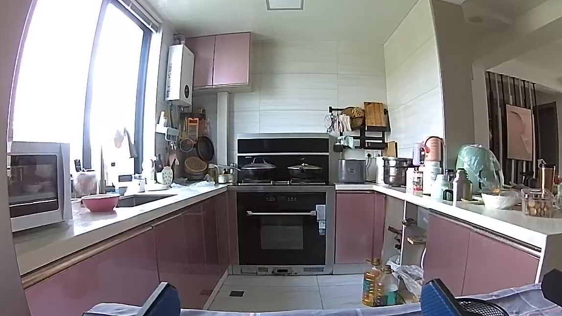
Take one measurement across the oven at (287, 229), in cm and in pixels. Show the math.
Physical size ≈ 83.4 cm
Opposite edges: (233, 230), (332, 229)
Size in pixels = √((332 - 233)² + (230 - 229)²) = 99 px
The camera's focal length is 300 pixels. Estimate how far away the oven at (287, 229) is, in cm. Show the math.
Distance = focal length · physical size / size in pixels = 300 · 83.4 / 99 = 252.7 cm
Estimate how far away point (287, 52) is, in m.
2.843
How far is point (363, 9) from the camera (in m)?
2.089
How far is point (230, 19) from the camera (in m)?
2.264
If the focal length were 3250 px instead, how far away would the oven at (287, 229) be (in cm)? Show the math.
Distance = focal length · physical size / size in pixels = 3250 · 83.4 / 99 = 2737.9 cm
